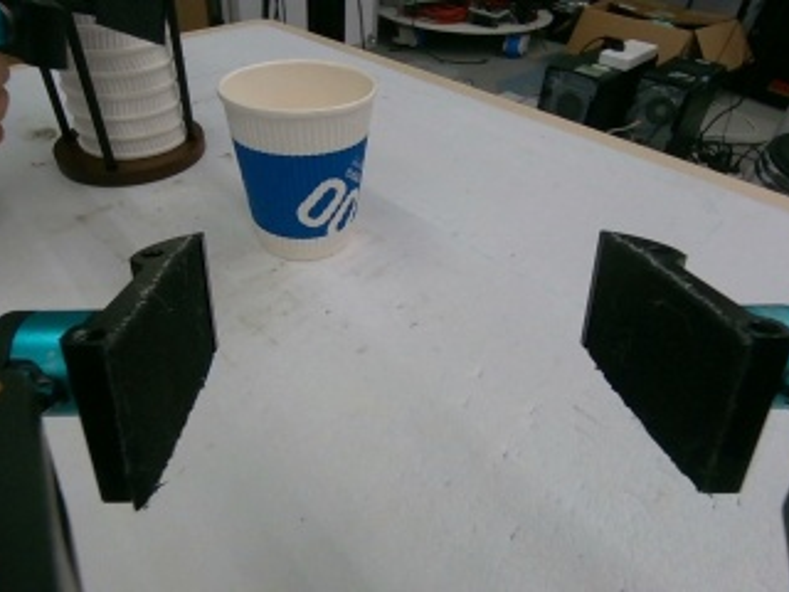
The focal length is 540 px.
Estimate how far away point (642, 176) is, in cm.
40.1
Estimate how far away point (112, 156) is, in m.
0.363
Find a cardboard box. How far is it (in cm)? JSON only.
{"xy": [694, 33], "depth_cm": 210.0}
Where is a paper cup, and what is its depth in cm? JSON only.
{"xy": [279, 119], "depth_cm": 24.7}
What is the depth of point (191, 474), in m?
0.204
